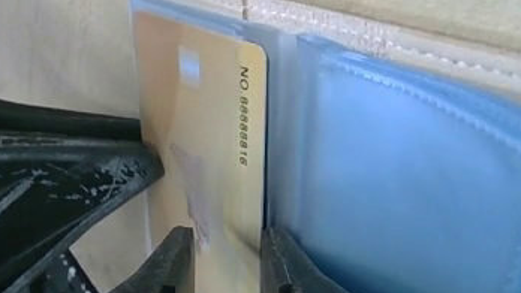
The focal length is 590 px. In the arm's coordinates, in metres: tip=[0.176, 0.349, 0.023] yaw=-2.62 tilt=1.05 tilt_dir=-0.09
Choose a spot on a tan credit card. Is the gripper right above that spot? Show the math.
Tan credit card: pixel (201, 76)
Spot straight below the gripper: (284, 219)
Offset right in the image ≈ -0.034 m
Offset up in the image ≈ 0.033 m
Image right, in the arm's axes = (cos(yaw), sin(yaw)) = (cos(-2.62), sin(-2.62)) = (-0.867, -0.498)
Image up, in the arm's axes = (-sin(yaw), cos(yaw)) = (0.498, -0.867)
Move = offset right · image right + offset up · image up = -0.034 · (-0.867, -0.498) + 0.033 · (0.498, -0.867) = (0.046, -0.012) m
Goal = tip + move = (0.176, 0.349) + (0.046, -0.012) = (0.222, 0.337) m
Length of the move = √(0.046² + (-0.012)²) = 0.048 m
Lined up (within 0.02 m)? 0.048 ≥ 0.02, so no
